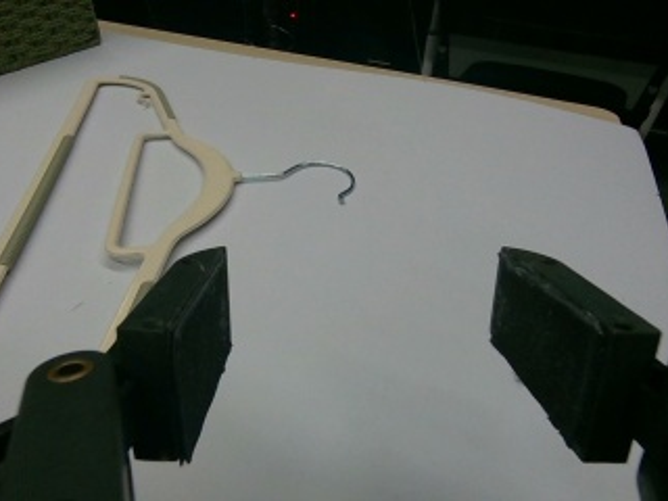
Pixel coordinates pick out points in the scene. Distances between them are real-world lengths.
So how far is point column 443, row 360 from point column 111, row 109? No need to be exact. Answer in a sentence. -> As the crow flies, point column 443, row 360 to point column 111, row 109 is 35 centimeters.
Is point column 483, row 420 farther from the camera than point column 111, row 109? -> no
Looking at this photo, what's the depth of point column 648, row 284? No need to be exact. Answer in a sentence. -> Seen from the camera, point column 648, row 284 lies at a depth of 25 centimeters.
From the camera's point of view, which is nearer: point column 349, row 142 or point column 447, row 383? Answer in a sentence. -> Looking at point column 349, row 142 and point column 447, row 383, what sits nearer the lens is point column 447, row 383.
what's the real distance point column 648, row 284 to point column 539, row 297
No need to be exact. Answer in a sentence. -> From point column 648, row 284 to point column 539, row 297 it is 21 centimeters.
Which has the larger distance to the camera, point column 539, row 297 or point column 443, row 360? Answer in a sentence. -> Comparing how far point column 539, row 297 and point column 443, row 360 are from the camera, the farther is point column 443, row 360.
